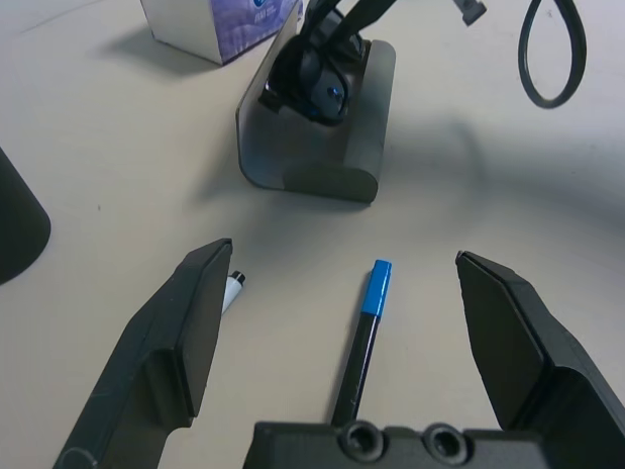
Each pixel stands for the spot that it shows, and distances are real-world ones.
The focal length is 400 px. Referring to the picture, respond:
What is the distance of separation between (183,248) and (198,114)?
133 millimetres

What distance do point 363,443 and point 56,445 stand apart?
17.3 cm

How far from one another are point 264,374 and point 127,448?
12.2 cm

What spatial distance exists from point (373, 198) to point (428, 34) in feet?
0.783

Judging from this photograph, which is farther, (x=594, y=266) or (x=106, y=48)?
(x=106, y=48)

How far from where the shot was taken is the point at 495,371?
0.100 metres

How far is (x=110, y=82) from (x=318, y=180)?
9.15 inches

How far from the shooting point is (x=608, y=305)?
0.674 feet

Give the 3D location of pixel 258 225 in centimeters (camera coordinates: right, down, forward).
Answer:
(-3.3, -0.5, 24.4)

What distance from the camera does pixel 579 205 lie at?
25.0cm

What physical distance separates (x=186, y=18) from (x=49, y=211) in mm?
200

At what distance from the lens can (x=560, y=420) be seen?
0.081m

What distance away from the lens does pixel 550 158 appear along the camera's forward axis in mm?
278

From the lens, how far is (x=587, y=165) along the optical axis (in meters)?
0.273

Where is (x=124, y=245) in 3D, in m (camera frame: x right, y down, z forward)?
(-0.113, 0.006, 0.238)

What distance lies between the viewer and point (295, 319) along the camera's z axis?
0.204m

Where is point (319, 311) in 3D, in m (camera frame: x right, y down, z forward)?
(0.004, 0.040, 0.206)

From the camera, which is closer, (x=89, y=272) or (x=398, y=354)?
(x=398, y=354)

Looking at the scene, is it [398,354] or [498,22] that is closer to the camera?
[398,354]

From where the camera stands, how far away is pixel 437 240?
234 millimetres

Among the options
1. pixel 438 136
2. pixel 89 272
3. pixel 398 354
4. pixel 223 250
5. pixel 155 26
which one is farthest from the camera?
pixel 155 26

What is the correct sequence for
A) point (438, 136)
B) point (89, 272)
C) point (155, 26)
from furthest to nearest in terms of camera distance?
point (155, 26), point (438, 136), point (89, 272)

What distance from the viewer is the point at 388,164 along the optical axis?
0.276 meters
